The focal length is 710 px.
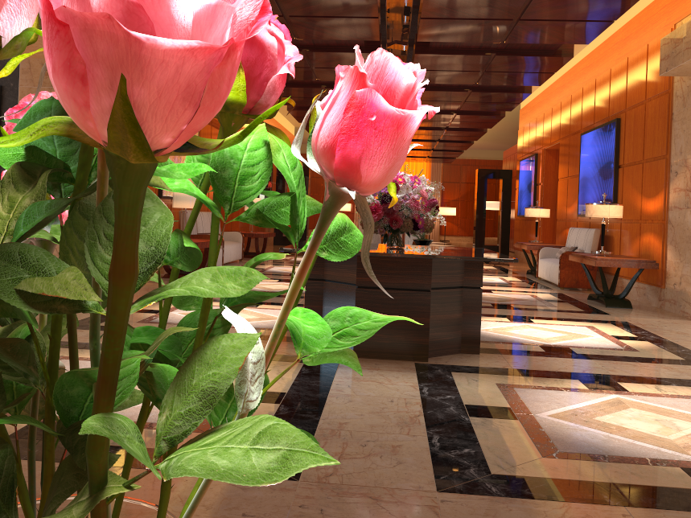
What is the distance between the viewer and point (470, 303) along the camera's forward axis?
534 centimetres

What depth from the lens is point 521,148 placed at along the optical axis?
1843cm

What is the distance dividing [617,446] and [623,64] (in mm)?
8525

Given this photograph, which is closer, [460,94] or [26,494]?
[26,494]

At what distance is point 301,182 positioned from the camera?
1.23 ft

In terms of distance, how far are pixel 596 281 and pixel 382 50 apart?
12.1 m

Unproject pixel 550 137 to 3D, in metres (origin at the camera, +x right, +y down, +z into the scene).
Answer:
(4.34, -2.57, 15.11)

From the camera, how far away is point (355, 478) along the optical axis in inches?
108

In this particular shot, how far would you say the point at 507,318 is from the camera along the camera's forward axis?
24.4 feet

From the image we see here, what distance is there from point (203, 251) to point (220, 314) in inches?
423

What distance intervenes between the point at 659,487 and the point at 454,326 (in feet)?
8.31

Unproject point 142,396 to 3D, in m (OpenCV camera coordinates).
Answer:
(-0.13, 0.09, 0.47)

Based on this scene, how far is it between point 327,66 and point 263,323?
19.0 ft

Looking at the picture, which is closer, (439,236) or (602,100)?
(602,100)

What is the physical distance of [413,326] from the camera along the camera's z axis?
196 inches

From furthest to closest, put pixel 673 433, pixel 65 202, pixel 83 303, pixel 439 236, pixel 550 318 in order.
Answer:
pixel 439 236, pixel 550 318, pixel 673 433, pixel 65 202, pixel 83 303

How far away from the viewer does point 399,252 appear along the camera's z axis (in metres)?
5.00

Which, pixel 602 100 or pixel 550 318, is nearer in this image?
pixel 550 318

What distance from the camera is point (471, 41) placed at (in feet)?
29.6

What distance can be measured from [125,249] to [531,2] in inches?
310

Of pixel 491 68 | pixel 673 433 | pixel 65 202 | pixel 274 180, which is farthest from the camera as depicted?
pixel 274 180

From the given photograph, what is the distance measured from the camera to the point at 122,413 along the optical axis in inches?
135

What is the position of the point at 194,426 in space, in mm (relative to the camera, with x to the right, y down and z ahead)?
(-52, 57, 246)
